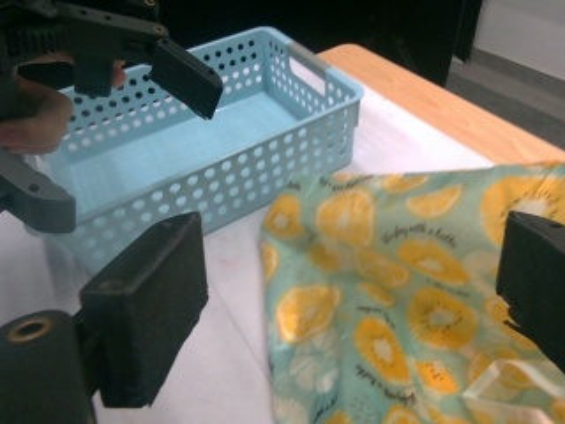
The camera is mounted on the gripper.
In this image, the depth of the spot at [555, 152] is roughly 40 centimeters.
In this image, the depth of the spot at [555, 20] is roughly 136 centimeters.
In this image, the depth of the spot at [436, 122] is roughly 47 centimeters.
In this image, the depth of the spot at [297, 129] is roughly 33 centimeters.
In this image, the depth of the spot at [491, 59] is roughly 165 centimeters.
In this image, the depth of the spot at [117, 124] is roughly 46 centimeters.
